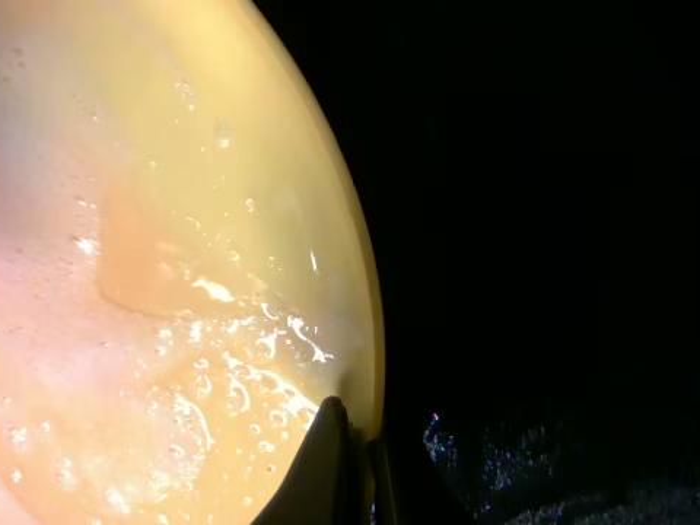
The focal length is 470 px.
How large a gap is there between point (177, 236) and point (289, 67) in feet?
0.127

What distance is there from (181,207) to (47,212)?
0.029 m

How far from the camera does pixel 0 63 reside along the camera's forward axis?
8.8 centimetres

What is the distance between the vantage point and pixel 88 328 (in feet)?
0.328

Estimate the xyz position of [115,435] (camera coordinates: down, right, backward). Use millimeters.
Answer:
(38, -52, -104)

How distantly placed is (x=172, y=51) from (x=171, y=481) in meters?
0.090

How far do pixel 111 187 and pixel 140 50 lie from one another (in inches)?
1.04

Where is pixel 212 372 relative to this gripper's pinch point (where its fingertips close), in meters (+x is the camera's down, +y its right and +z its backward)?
(-0.012, -0.028, -0.002)

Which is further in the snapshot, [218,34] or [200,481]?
[200,481]

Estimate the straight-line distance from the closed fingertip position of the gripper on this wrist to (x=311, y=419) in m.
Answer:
0.008

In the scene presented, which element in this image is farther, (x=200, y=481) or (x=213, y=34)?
(x=200, y=481)

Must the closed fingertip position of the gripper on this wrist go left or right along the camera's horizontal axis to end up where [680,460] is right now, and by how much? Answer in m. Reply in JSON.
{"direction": "right", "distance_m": 0.067}

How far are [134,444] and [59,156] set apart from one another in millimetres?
63

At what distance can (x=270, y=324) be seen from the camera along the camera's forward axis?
0.305 ft

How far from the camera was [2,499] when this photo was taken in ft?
0.379

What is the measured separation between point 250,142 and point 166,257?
29 millimetres

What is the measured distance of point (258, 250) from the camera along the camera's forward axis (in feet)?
0.296

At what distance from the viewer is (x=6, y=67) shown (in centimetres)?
8.8

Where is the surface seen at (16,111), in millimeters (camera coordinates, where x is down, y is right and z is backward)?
(-29, -65, -90)

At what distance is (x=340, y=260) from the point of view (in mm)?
87

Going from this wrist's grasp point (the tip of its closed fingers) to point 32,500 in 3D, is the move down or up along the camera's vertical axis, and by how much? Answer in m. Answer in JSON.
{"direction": "down", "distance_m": 0.024}

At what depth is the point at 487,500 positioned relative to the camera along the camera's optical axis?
10.4 centimetres

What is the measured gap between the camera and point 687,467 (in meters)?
0.095

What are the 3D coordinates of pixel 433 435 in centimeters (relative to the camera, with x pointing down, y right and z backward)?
(3.6, 1.8, -10.0)
